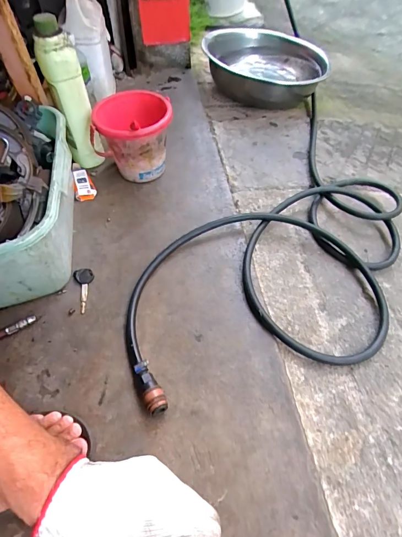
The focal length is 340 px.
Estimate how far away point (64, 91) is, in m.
0.61
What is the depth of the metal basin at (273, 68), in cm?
91.7
